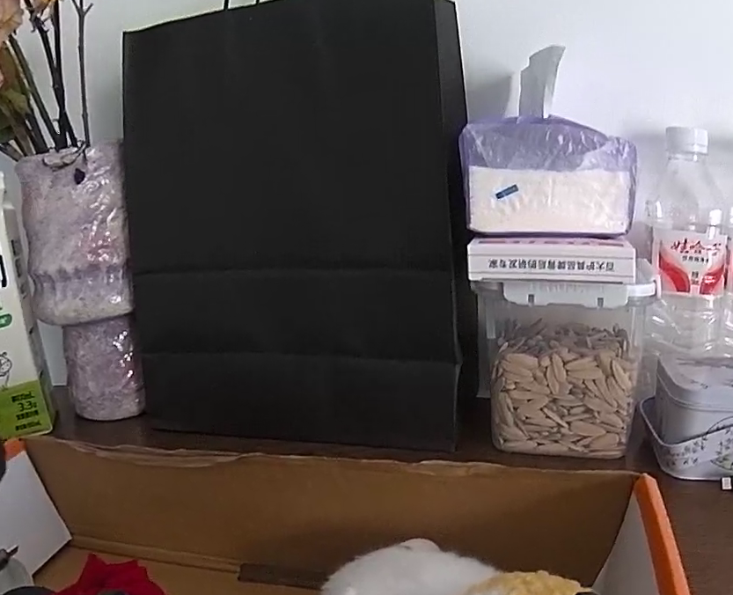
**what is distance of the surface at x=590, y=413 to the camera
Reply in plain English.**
I'd say 40.5 cm.

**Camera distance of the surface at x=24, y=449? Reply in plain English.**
Around 32.4 cm.

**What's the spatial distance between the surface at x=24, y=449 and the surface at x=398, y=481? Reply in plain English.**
Around 21.2 cm.

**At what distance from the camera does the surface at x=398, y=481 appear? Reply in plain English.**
Maybe 27.4 cm.

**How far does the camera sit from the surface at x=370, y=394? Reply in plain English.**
Maybe 45.2 cm.

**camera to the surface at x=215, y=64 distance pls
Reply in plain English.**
Its depth is about 45.0 cm.

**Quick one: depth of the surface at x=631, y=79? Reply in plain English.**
Roughly 46.1 cm from the viewpoint.

